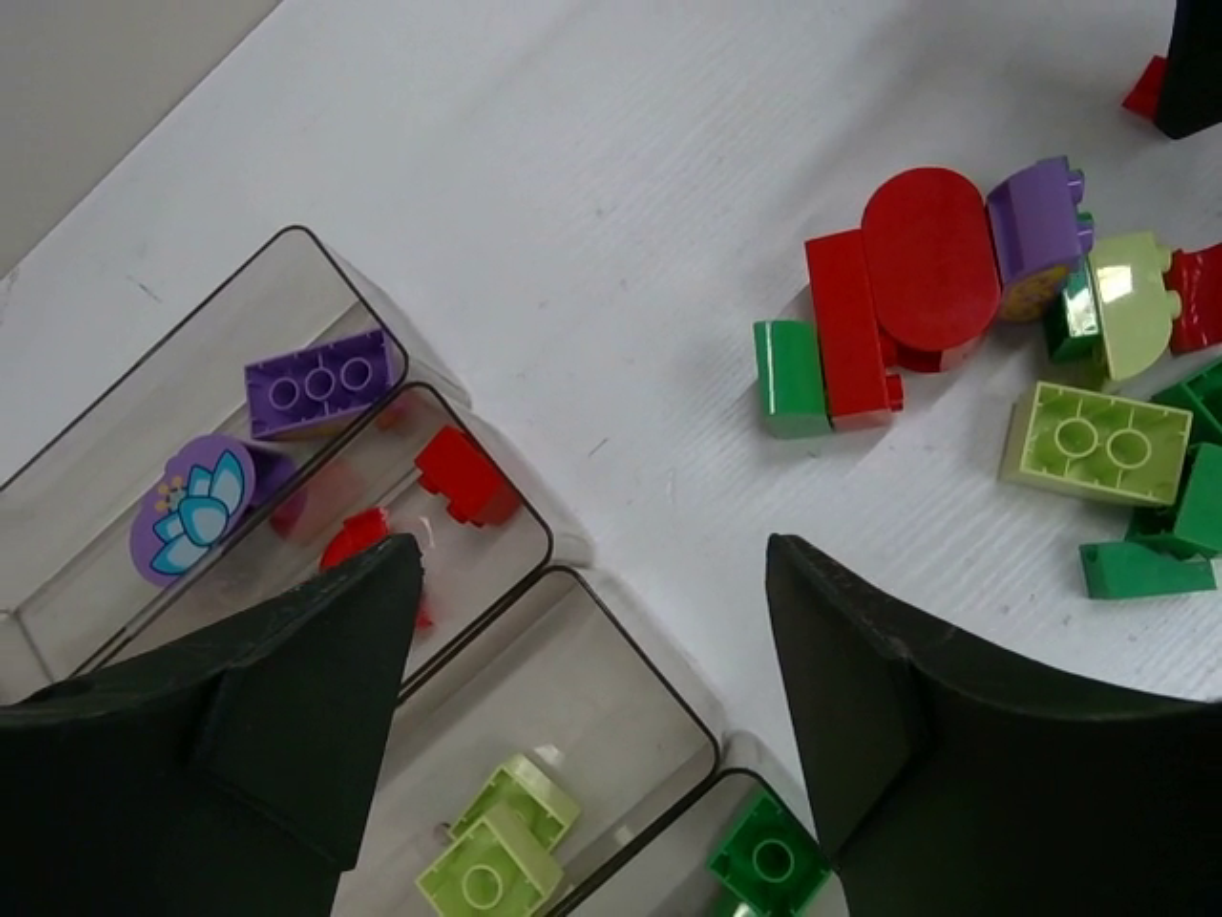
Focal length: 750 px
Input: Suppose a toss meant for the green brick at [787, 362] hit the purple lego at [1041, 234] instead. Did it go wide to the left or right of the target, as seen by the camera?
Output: Right.
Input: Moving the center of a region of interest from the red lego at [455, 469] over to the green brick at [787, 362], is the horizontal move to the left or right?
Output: Right.
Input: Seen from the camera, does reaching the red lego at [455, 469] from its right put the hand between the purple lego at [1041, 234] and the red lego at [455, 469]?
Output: Yes.
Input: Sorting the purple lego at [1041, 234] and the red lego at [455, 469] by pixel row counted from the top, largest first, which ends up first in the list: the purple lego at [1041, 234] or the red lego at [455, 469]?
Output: The red lego.
